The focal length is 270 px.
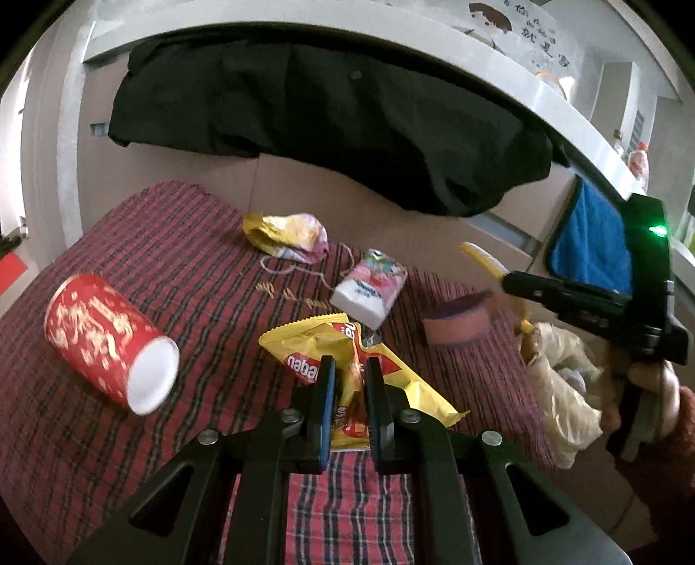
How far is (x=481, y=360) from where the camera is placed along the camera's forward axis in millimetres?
268

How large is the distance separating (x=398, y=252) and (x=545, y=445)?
1.046 ft

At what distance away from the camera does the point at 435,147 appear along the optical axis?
0.815 feet

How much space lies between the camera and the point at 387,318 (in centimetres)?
27.6

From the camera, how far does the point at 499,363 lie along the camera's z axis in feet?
0.900

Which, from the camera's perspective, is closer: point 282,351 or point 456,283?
point 282,351

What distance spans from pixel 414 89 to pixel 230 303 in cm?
29.7

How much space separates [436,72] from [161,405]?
0.416 metres

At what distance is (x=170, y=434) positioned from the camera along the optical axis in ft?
0.384

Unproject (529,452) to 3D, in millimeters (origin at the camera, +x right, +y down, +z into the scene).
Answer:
(174, 152, 178)

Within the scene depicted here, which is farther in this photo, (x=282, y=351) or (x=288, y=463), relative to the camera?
(x=282, y=351)

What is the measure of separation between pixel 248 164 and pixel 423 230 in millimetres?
263

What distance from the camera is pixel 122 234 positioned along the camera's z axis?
0.748ft

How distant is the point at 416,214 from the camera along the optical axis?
0.345 m

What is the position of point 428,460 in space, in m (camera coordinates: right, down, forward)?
(0.020, 0.041, 0.055)

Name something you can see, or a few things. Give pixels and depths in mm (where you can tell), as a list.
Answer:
- translucent trash bag (560, 378): 264 mm
- blue towel (587, 244)
- red paper cup (109, 343)
- crumpled yellow-pink wrapper (287, 233): 299 mm
- red plaid cloth (196, 283): 226 mm
- white string (321, 274)

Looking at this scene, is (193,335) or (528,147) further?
(528,147)

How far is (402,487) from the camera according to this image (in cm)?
13.9
